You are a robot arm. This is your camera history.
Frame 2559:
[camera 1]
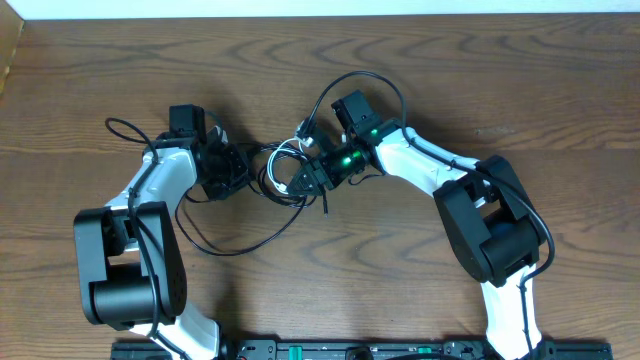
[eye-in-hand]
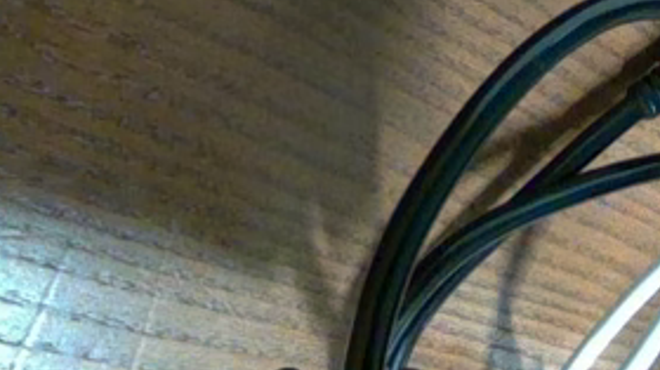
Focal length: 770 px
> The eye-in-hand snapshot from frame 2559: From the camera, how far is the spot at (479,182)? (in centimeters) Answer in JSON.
{"estimate_cm": 12.0}
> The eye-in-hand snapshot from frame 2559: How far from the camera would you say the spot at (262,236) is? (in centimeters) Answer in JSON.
{"estimate_cm": 10.7}
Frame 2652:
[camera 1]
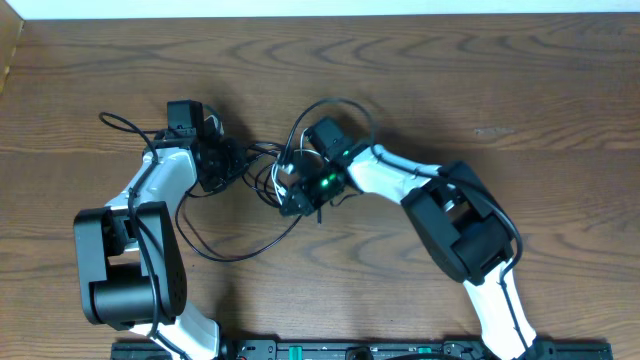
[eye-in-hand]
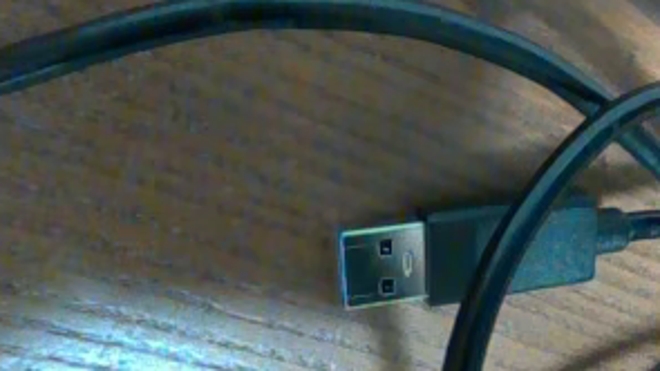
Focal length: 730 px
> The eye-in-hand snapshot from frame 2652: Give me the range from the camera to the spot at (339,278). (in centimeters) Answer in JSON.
{"estimate_cm": 10.9}
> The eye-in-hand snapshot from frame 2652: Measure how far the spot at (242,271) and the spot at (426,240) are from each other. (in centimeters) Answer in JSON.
{"estimate_cm": 2.7}
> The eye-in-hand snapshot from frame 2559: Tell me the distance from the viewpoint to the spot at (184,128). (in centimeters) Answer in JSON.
{"estimate_cm": 9.5}
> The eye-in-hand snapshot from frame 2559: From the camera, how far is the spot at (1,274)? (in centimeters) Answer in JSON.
{"estimate_cm": 9.3}
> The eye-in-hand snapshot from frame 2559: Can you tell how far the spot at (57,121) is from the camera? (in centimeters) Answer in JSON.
{"estimate_cm": 8.8}
